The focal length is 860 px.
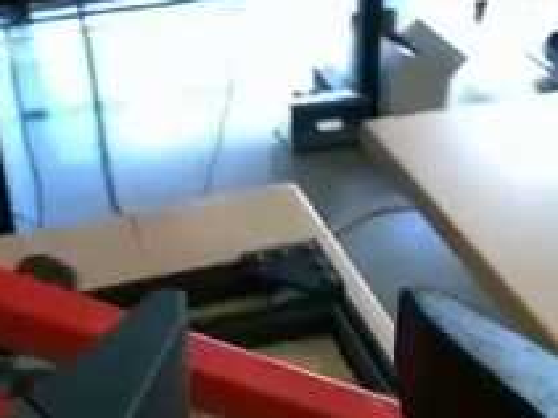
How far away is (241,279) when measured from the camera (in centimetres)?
59.0

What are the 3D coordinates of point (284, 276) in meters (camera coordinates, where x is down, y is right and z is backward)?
(0.046, 0.002, -0.591)

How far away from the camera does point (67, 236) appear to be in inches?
25.81

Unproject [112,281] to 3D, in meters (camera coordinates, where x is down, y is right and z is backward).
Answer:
(0.051, -0.119, -0.601)

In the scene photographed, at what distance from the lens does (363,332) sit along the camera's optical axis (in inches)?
21.82

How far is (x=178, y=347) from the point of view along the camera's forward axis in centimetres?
8.8

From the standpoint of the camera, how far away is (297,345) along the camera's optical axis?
1.851ft

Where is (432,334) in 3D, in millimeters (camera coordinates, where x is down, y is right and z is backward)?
(13, 16, -93)

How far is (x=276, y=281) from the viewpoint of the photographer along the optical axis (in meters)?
0.59

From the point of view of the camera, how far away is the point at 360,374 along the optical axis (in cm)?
53.2

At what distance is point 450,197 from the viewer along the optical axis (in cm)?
75.7

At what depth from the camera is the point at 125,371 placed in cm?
7.9
